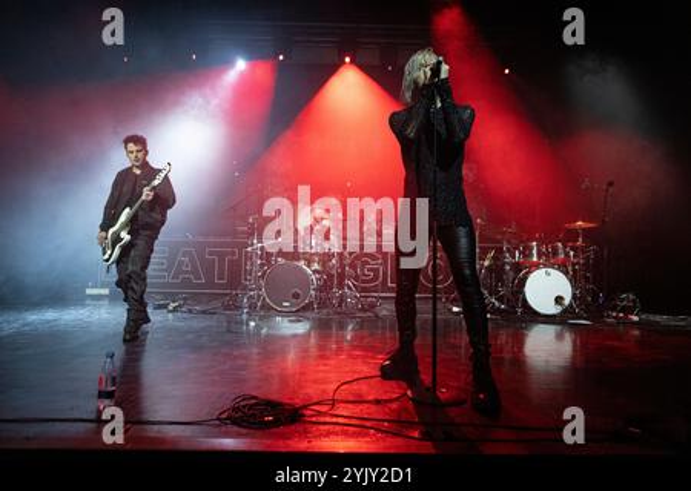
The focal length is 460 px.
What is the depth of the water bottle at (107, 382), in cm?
281.6
